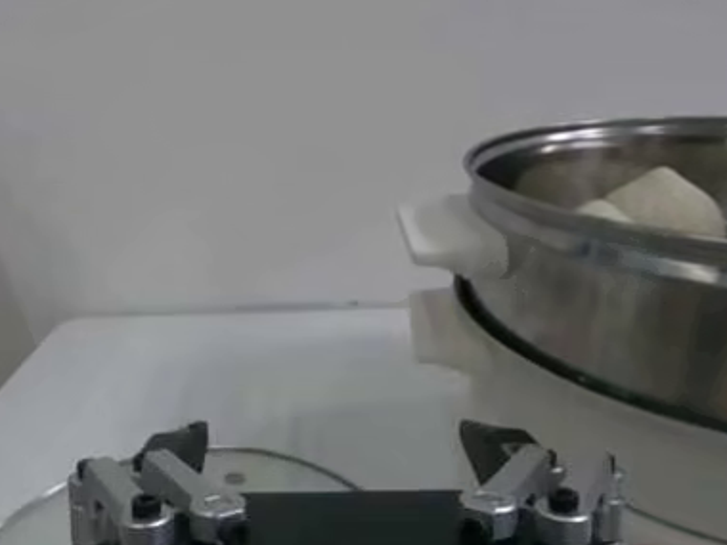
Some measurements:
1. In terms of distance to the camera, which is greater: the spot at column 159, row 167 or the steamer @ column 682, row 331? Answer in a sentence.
That's the spot at column 159, row 167.
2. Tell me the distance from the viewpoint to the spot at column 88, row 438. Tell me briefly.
Roughly 478 millimeters.
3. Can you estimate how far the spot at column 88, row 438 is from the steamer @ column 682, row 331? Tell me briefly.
Approximately 425 millimeters.
